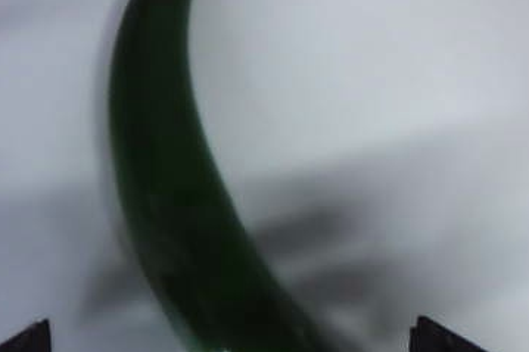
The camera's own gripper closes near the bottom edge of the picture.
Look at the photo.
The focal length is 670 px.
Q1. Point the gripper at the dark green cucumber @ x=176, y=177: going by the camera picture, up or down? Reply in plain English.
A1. The gripper should go up.

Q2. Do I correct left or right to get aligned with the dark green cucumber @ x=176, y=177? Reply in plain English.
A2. Hmm, left.

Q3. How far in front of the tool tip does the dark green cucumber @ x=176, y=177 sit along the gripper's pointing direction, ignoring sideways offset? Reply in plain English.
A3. The dark green cucumber @ x=176, y=177: 1.1 centimeters.

